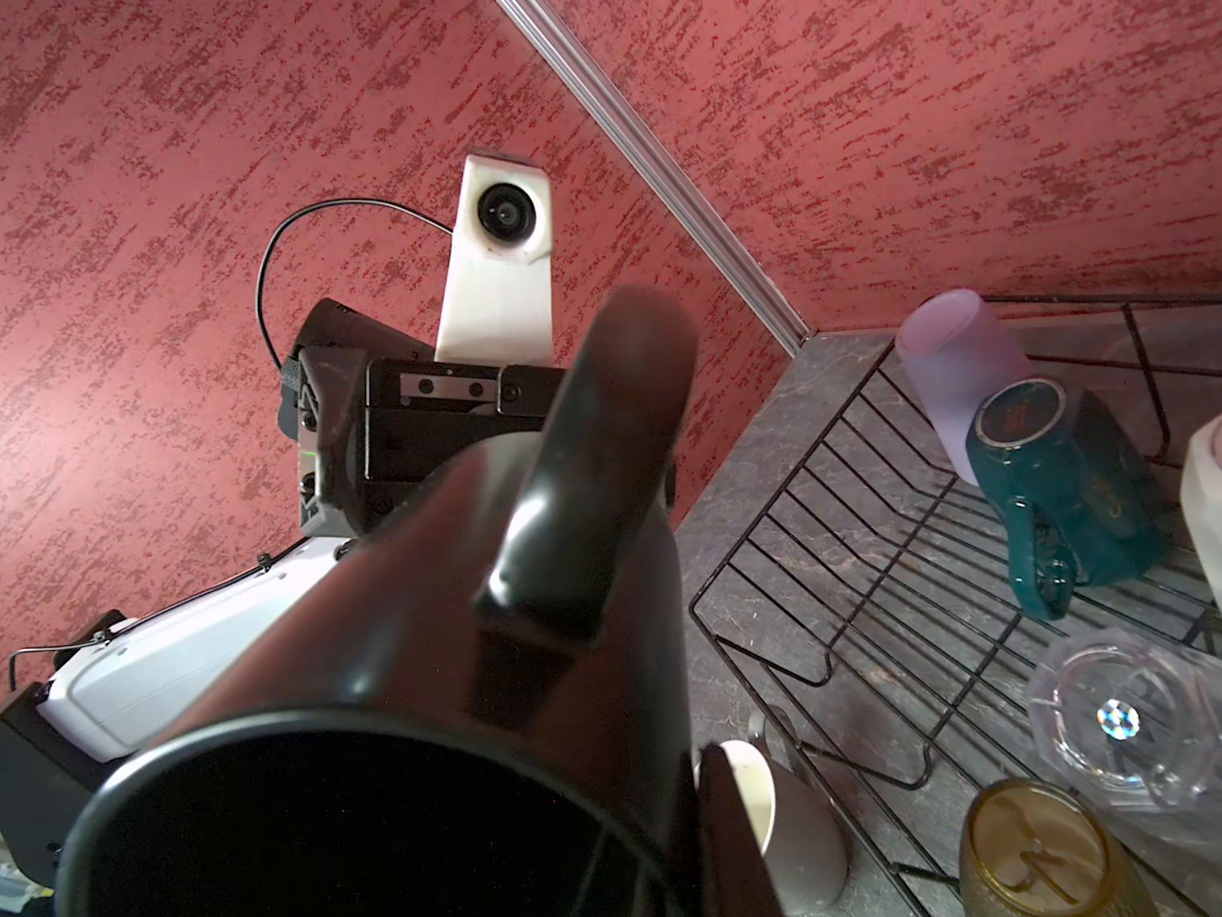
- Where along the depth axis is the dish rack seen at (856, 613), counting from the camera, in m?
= 0.467
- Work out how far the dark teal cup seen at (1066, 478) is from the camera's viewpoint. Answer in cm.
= 29.3
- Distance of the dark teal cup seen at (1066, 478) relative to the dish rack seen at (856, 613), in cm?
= 21.3
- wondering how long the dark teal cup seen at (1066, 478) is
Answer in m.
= 0.126
